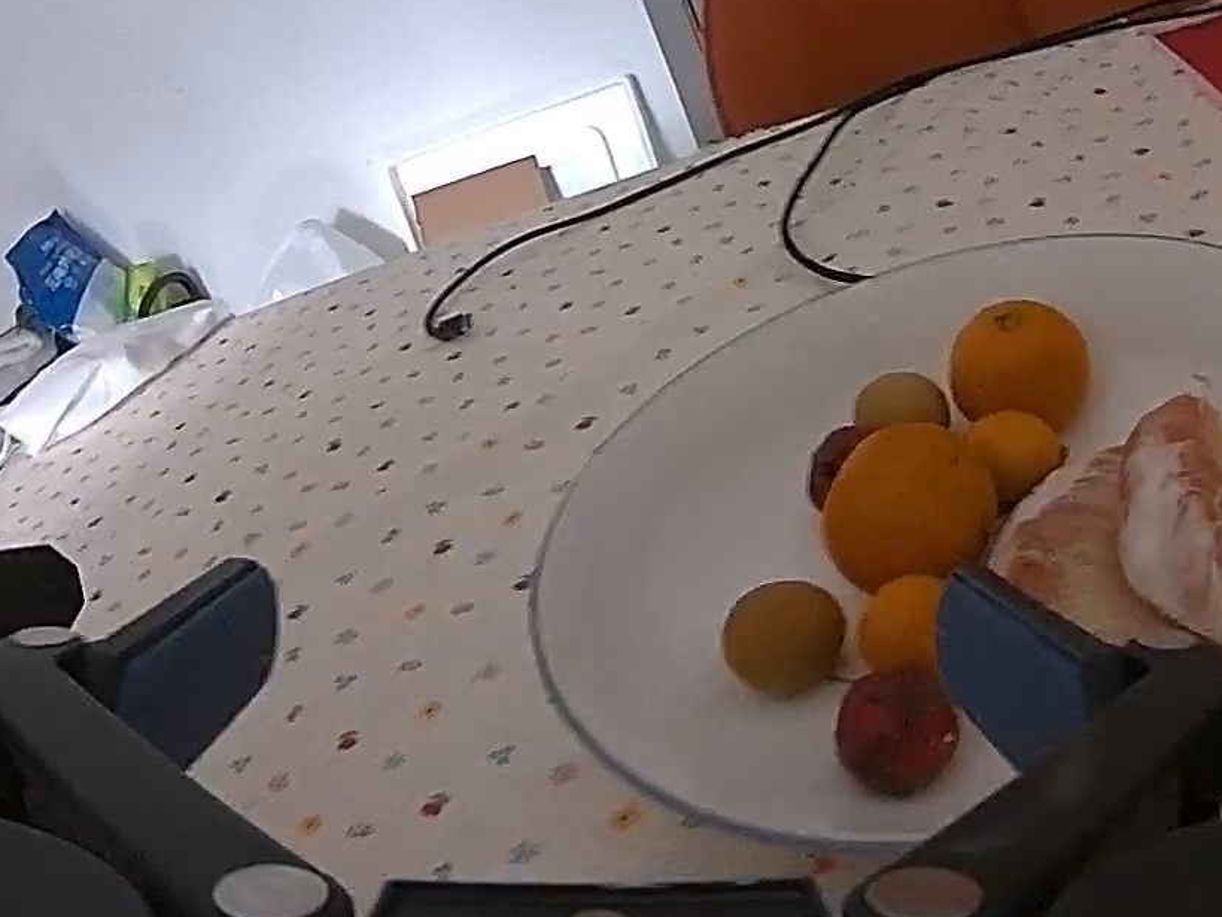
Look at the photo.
Input: where is the large orange @ column 912, row 504 relative to the white plate @ column 689, row 510 in camera left/right, up/down, forward/back terms? (in cm) A rough figure will do.
Output: right: 4 / up: 1 / back: 6
Input: Toward which side of the frame must the small orange @ column 1020, row 355 be moved to get to the white plate @ column 689, row 510? Say left or right.
Output: left
Input: From this view, does the large orange @ column 912, row 504 appear wider than 8 cm? Reply YES or NO.
Output: NO
Input: In image coordinates, must the large orange @ column 912, row 504 move up or down to reach the small orange @ column 1020, row 355?
Output: up
